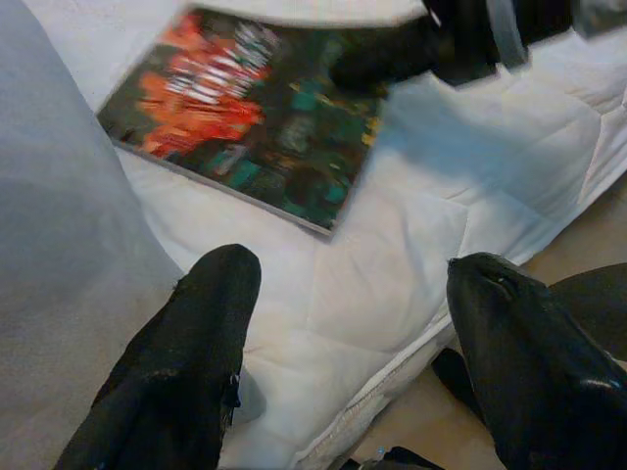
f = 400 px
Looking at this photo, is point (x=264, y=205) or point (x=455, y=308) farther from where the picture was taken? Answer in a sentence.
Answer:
Of point (x=264, y=205) and point (x=455, y=308), the more remote from the camera is point (x=264, y=205).
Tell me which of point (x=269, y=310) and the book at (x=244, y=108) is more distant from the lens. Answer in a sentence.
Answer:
Of point (x=269, y=310) and the book at (x=244, y=108), the more remote from the camera is the book at (x=244, y=108).
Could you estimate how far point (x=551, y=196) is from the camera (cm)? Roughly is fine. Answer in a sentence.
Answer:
The camera is separated from point (x=551, y=196) by 31 cm.
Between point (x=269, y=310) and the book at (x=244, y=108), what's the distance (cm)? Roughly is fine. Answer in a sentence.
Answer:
Between point (x=269, y=310) and the book at (x=244, y=108), the distance is 15 cm.
